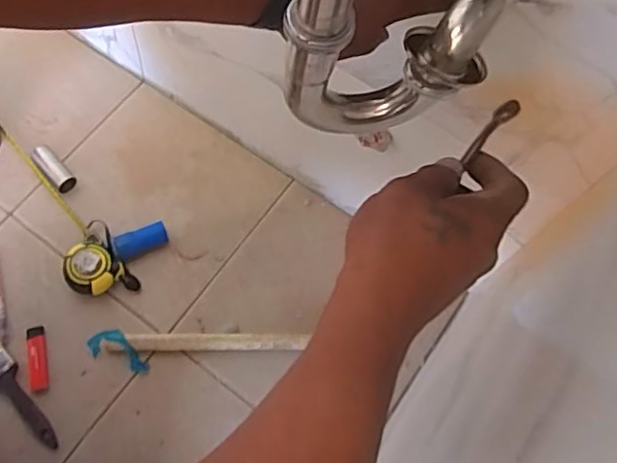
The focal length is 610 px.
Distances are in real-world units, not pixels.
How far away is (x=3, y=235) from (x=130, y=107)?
0.916ft

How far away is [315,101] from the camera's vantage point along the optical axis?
42.1 cm

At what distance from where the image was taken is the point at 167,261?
864 mm

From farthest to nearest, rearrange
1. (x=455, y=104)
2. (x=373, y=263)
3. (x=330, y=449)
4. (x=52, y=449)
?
1. (x=52, y=449)
2. (x=455, y=104)
3. (x=373, y=263)
4. (x=330, y=449)

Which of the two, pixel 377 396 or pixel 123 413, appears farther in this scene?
pixel 123 413

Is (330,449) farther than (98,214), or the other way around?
(98,214)

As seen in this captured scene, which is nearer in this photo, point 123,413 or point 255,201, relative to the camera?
point 123,413

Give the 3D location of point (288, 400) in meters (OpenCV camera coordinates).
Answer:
(-0.011, 0.085, 0.317)

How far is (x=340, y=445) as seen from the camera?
30.1cm

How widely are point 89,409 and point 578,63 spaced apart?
0.675m

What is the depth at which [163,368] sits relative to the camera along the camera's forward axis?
2.646 ft

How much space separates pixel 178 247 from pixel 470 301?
412 millimetres

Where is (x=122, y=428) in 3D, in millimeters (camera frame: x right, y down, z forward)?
(-240, 253, 784)

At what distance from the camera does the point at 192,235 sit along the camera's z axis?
0.876 meters

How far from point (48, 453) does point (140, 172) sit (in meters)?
0.402

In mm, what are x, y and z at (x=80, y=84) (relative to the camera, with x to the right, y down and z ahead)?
(-378, -242, 963)

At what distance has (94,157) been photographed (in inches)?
35.85

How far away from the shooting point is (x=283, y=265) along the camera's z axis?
900 millimetres

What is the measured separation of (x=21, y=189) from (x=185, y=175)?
25.0cm

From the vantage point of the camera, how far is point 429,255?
33.5cm

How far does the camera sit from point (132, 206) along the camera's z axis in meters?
0.881

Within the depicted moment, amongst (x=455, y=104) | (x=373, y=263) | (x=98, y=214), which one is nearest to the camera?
(x=373, y=263)

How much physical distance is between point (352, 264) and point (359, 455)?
0.313 ft
